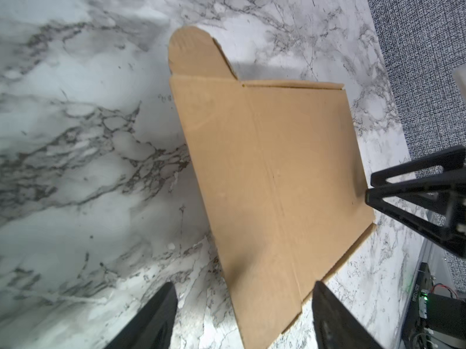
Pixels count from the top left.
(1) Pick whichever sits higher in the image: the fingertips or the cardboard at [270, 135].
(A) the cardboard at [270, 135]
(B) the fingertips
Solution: (A)
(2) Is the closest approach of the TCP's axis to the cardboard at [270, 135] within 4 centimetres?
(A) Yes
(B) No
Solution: (B)
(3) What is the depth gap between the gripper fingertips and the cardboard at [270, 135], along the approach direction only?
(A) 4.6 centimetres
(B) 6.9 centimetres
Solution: (B)
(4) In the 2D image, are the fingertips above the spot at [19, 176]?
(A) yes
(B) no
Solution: (B)
